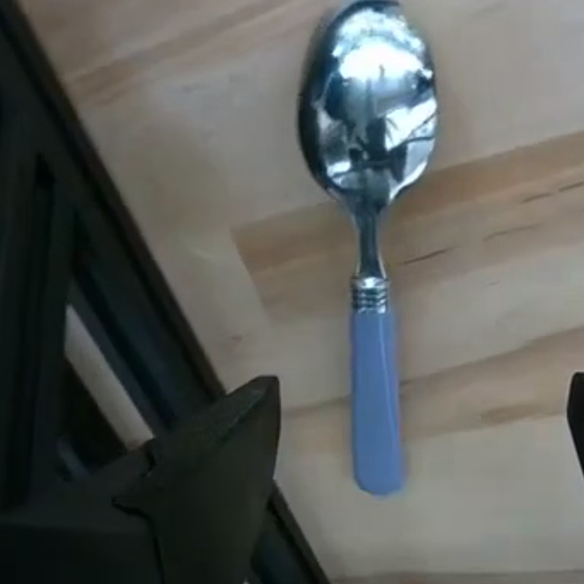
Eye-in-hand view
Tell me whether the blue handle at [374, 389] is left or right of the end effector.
Left

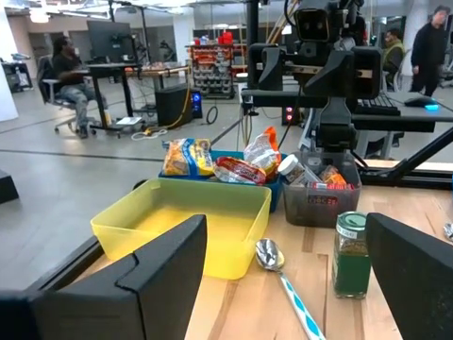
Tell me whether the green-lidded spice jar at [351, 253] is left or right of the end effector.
Right

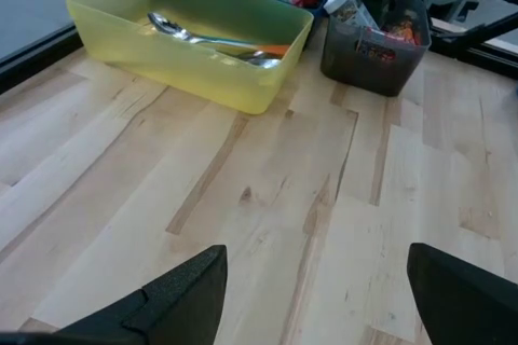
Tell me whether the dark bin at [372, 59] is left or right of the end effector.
Right

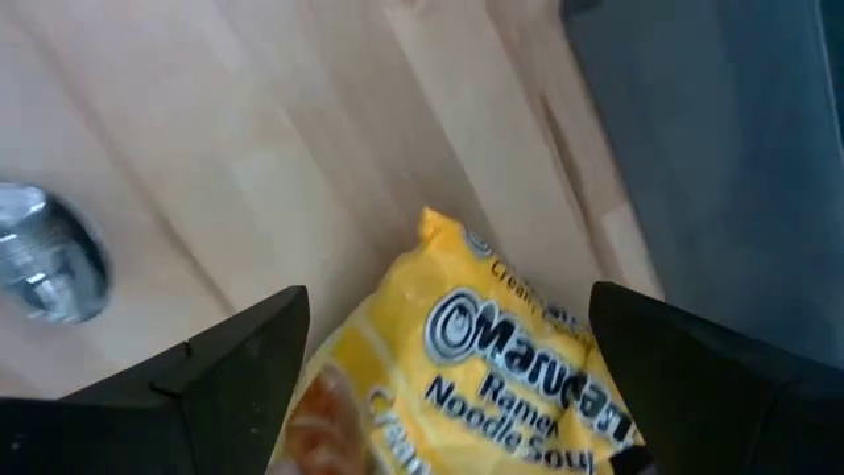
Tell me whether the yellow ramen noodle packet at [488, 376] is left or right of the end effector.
Right

